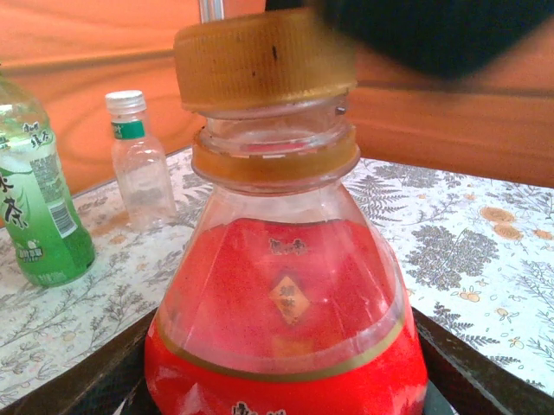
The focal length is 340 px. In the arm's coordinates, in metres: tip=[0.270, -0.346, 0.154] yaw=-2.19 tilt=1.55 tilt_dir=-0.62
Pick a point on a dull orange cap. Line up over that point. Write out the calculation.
Dull orange cap: at (264, 60)
Where the gripper would land: (283, 322)
Error right in the picture ≈ -0.001 m
Error up in the picture ≈ -0.007 m (as if seen from straight overhead; perspective puts the point's pixel above the landing spot)
Picture right, in the arm's axes = (cos(yaw), sin(yaw)) = (cos(-2.19), sin(-2.19)) = (-0.580, -0.814)
Picture up, in the arm's axes = (-sin(yaw), cos(yaw)) = (0.814, -0.580)
Move = error right × picture right + error up × picture up = -0.001 × (-0.580, -0.814) + (-0.007) × (0.814, -0.580) = (-0.005, 0.005) m
New position = tip + move = (0.270, -0.346) + (-0.005, 0.005) = (0.265, -0.341) m
Length of the move = √((-0.005)² + 0.005²) = 0.007 m
Lined up to begin with (within 0.02 m)? 0.007 < 0.02, so yes
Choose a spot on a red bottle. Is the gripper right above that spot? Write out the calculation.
Red bottle: at (286, 338)
Where the gripper would land: (283, 322)
Error right in the picture ≈ 0.001 m
Error up in the picture ≈ -0.026 m
Picture right, in the arm's axes = (cos(yaw), sin(yaw)) = (cos(-2.19), sin(-2.19)) = (-0.580, -0.814)
Picture up, in the arm's axes = (-sin(yaw), cos(yaw)) = (0.814, -0.580)
Move = error right × picture right + error up × picture up = 0.001 × (-0.580, -0.814) + (-0.026) × (0.814, -0.580) = (-0.022, 0.014) m
New position = tip + move = (0.270, -0.346) + (-0.022, 0.014) = (0.248, -0.332) m
Length of the move = √((-0.022)² + 0.014²) = 0.026 m
Lined up (within 0.02 m)? 0.026 ≥ 0.02, so no
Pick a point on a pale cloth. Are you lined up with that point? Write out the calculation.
Pale cloth: at (484, 260)
Where the gripper would land: (283, 322)
Error right in the picture ≈ 0.208 m
Error up in the picture ≈ 0.217 m
Picture right, in the arm's axes = (cos(yaw), sin(yaw)) = (cos(-2.19), sin(-2.19)) = (-0.580, -0.814)
Picture up, in the arm's axes = (-sin(yaw), cos(yaw)) = (0.814, -0.580)
Move = error right × picture right + error up × picture up = 0.208 × (-0.580, -0.814) + 0.217 × (0.814, -0.580) = (0.056, -0.295) m
New position = tip + move = (0.270, -0.346) + (0.056, -0.295) = (0.326, -0.641) m
Length of the move = √(0.056² + (-0.295)²) = 0.300 m
Lined up (within 0.02 m)? 0.300 ≥ 0.02, so no
